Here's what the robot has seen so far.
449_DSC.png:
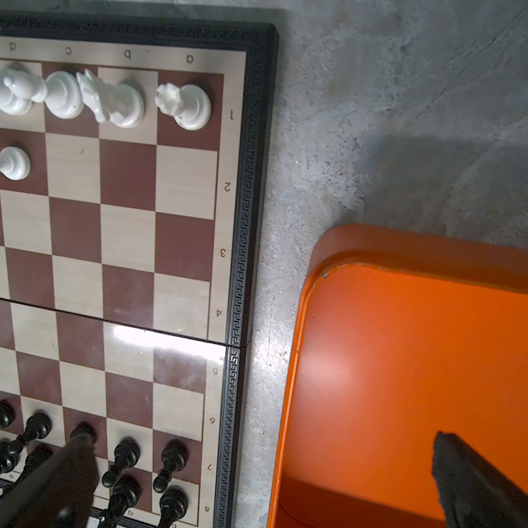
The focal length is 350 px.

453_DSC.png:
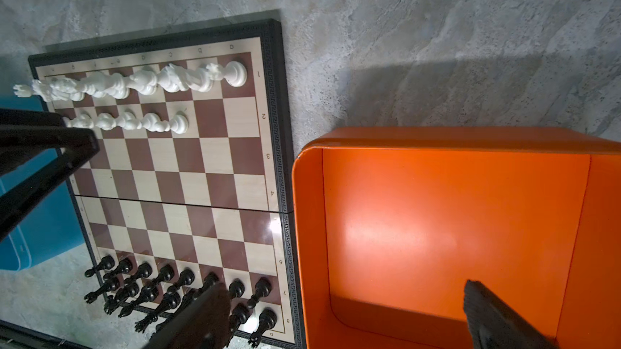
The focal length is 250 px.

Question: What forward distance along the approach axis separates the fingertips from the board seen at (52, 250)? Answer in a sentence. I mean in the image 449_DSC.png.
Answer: For the fingertips to be even with the board seen at (52, 250), the arm must advance 11.6 centimetres.

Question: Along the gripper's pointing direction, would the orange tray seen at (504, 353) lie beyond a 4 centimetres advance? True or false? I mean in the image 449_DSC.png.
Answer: True.

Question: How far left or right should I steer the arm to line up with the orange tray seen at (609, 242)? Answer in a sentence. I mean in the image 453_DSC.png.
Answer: The lateral shift required before the jaws line up with the orange tray seen at (609, 242) is 15.0 centimetres right.

